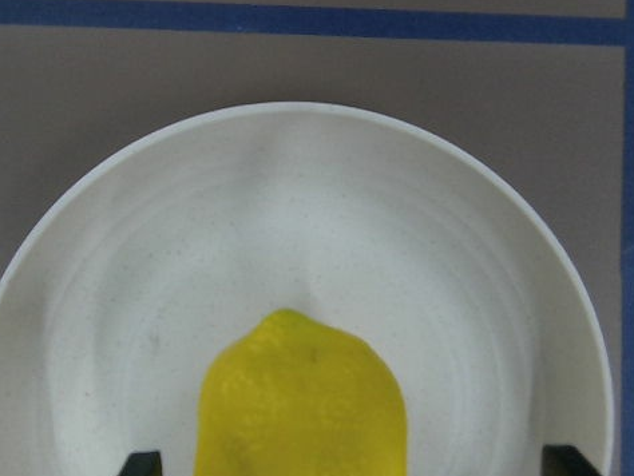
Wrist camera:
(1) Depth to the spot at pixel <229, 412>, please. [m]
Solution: Looks like 0.159 metres.
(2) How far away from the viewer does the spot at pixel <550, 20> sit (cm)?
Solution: It's about 21.8 centimetres away.
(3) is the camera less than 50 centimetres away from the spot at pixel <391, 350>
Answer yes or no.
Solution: Yes
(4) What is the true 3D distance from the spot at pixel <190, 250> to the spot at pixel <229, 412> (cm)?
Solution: They're about 6.7 centimetres apart.
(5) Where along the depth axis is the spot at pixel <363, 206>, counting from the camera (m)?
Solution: It's roughly 0.210 metres from the lens.
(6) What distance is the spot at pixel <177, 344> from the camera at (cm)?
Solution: About 21.0 centimetres.
